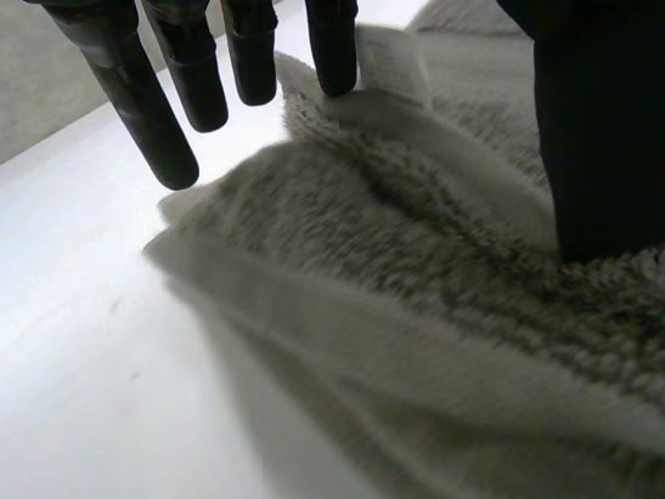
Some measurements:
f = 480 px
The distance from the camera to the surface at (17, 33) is 55.9 cm.
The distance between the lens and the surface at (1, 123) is 58.2 cm.
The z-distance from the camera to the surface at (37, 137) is 60.3 cm.
